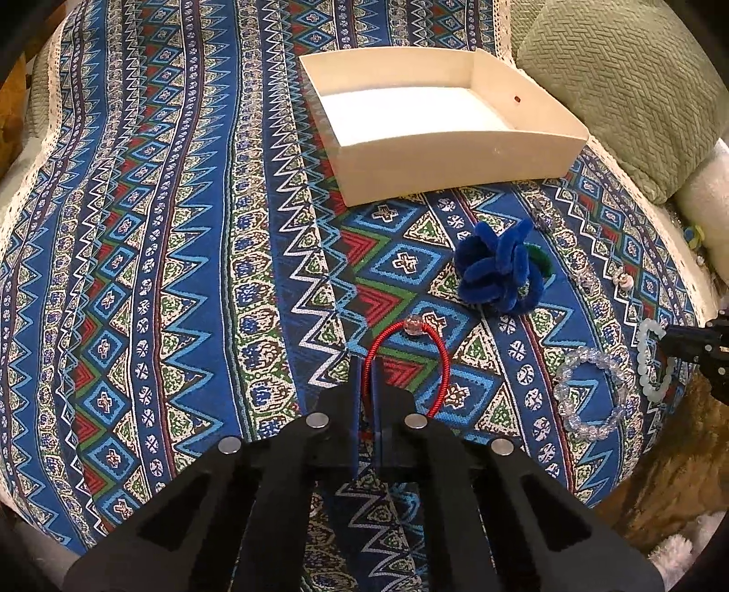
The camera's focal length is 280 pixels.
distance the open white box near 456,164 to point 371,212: 6.1 centimeters.
